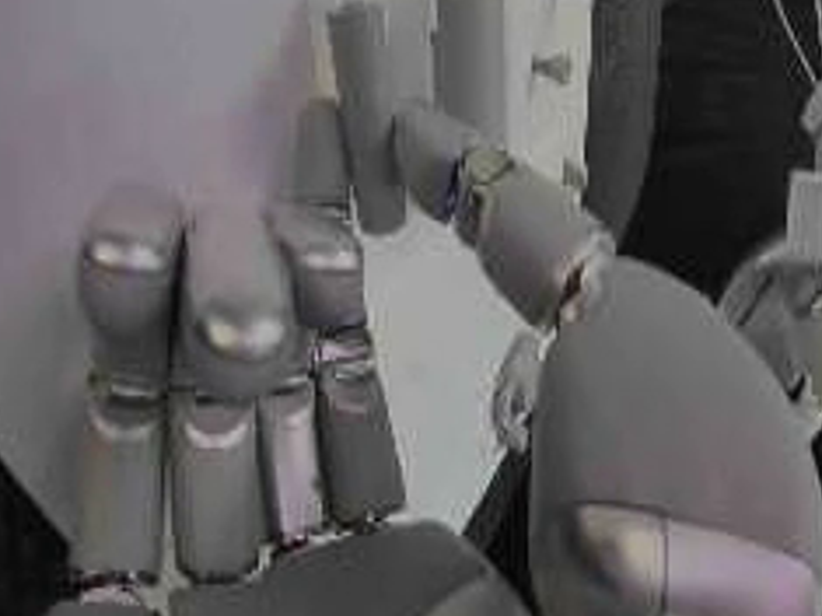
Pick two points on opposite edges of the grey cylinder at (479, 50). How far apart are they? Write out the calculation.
Actual span: about 2.5 cm
Opposite edges: (435, 50), (505, 50)
Span in pixels = 505 - 435 = 70 px
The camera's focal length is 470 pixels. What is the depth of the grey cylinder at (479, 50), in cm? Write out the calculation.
Distance = focal length * actual span / span in pixels = 470 * 2.5 / 70 = 16.8 cm
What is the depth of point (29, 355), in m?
0.087
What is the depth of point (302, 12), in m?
0.129
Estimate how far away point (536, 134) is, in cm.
27.0
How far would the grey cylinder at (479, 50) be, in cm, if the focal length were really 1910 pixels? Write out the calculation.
Distance = focal length * actual span / span in pixels = 1910 * 2.5 / 70 = 68.2 cm
